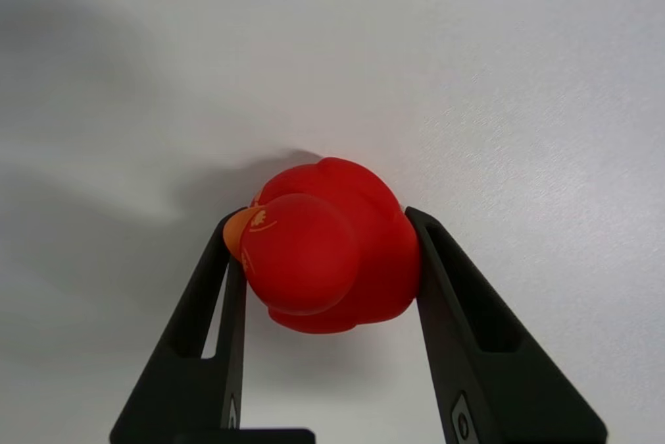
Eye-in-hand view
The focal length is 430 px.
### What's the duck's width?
About 0.047 meters.

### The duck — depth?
About 0.102 meters.

